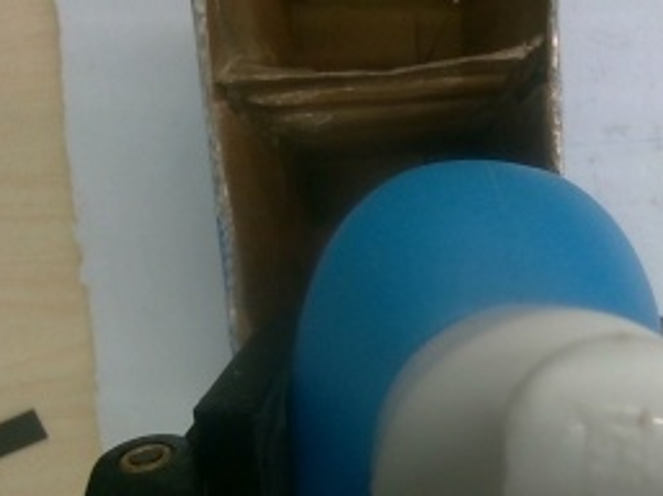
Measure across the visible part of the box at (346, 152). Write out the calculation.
Actual span ≈ 10.3 cm
Edges: (214, 169), (554, 127)
Span in the image = √((554 - 214)² + (169 - 127)²) = 343 px
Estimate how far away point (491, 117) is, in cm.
23.0
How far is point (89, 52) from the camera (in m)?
0.322
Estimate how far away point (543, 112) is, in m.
0.171
